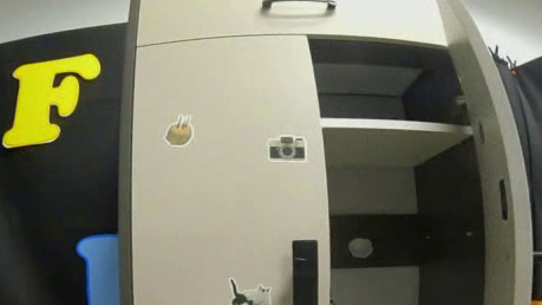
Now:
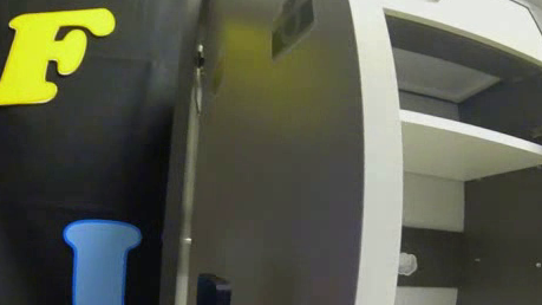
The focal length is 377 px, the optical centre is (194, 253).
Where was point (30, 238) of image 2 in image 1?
[51, 256]
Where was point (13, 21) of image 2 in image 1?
[16, 72]
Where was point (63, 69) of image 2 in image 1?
[62, 111]
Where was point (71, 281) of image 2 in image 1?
[86, 287]
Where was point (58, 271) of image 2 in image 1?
[75, 280]
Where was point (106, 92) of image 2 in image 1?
[101, 128]
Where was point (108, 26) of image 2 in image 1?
[95, 70]
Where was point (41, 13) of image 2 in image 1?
[39, 63]
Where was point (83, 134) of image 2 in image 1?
[86, 165]
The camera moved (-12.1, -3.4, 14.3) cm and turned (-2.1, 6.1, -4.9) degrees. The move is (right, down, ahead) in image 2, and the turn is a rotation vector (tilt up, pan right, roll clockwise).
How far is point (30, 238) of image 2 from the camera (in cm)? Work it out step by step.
Match in image 1: (51, 256)
Lens distortion: too large to triangulate
Estimated depth: about 75.0 cm
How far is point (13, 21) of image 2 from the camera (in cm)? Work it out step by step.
Match in image 1: (16, 72)
Lens distortion: too large to triangulate
Estimated depth: about 71.9 cm
